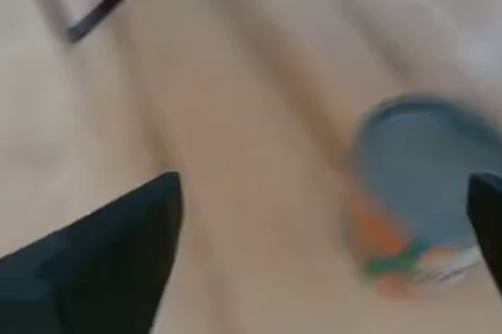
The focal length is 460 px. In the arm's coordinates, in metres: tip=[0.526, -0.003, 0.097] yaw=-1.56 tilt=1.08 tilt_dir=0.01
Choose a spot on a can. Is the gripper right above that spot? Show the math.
Can: at (428, 143)
Going straight down, the gripper lands at: (315, 325)
Gap right in the picture ≈ 0.045 m
Gap up in the picture ≈ 0.053 m
Picture right, in the arm's axes = (cos(yaw), sin(yaw)) = (cos(-1.56), sin(-1.56)) = (0.011, -1.000)
Picture up, in the arm's axes = (-sin(yaw), cos(yaw)) = (1.000, 0.011)
Move = gap right · picture right + gap up · picture up = 0.045 · (0.011, -1.000) + 0.053 · (1.000, 0.011) = (0.053, -0.044) m
New position = tip + move = (0.526, -0.003) + (0.053, -0.044) = (0.579, -0.047) m
Distance to move = √(0.053² + (-0.044)²) = 0.069 m
Lined up (within 0.02 m)? 0.069 ≥ 0.02, so no
